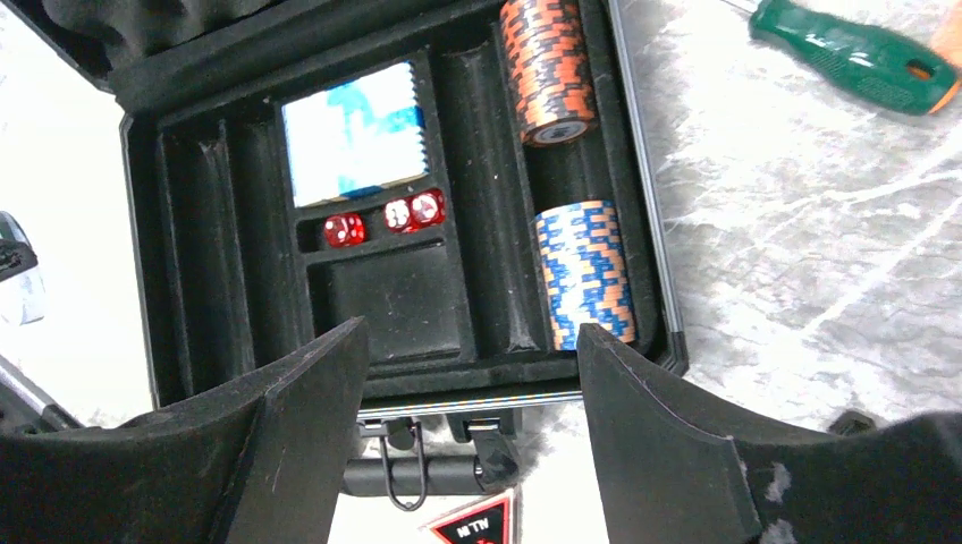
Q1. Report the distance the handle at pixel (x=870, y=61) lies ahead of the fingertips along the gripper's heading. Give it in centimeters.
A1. 12.1 cm.

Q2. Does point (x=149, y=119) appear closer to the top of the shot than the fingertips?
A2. Yes.

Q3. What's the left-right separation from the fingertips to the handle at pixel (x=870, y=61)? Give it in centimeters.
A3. 16.8 cm right.

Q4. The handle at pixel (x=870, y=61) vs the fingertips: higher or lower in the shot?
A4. Higher.

